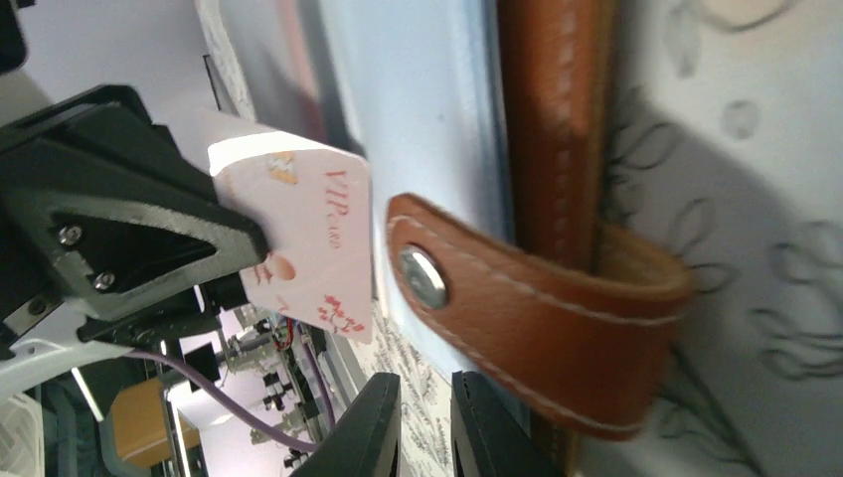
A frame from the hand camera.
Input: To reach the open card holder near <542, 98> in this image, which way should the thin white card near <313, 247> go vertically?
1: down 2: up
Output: 2
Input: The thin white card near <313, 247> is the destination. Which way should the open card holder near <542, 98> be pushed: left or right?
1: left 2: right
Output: 1
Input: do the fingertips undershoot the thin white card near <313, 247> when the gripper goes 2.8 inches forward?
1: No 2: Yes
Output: 1
